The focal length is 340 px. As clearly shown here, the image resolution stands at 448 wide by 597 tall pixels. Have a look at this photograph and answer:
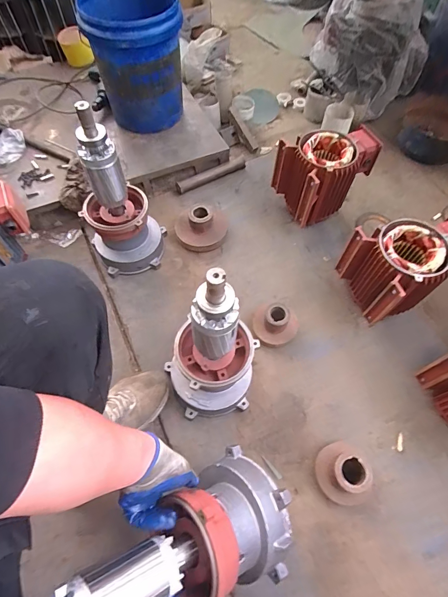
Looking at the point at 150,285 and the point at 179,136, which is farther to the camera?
the point at 179,136

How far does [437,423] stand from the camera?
0.786m

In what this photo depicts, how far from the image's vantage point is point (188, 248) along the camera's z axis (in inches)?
39.84

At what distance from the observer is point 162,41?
96.0 cm

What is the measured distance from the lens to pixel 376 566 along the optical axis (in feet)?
2.142

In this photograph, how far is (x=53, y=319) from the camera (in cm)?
32.1

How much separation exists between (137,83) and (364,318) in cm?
100.1

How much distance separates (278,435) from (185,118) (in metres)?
1.070

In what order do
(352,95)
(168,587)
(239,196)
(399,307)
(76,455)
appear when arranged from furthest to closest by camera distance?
(352,95) > (239,196) > (399,307) > (168,587) > (76,455)

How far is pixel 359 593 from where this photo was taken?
2.081 ft

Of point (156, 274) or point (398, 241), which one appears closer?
point (398, 241)

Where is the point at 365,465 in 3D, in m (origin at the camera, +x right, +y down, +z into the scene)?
(0.280, 0.330, 0.664)

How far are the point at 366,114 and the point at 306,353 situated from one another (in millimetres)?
1025

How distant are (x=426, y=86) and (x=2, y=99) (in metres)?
1.646

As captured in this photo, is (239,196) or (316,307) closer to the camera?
(316,307)

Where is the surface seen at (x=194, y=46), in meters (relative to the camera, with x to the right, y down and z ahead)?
(-0.112, -0.966, 1.287)

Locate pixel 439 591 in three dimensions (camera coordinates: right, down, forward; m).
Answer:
(0.406, 0.551, 0.632)

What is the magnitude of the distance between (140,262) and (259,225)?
0.394m

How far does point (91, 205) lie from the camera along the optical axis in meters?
0.885

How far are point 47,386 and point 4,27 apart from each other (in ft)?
5.684

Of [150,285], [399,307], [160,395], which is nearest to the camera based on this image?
[160,395]

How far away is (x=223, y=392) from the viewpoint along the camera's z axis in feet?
2.464

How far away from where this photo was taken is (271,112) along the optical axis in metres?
1.395
